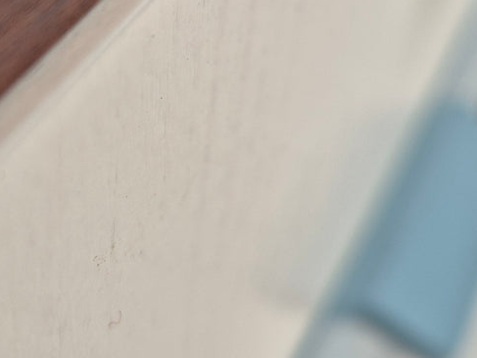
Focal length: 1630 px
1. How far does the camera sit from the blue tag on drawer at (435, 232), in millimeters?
It's roughly 219 millimeters from the lens.
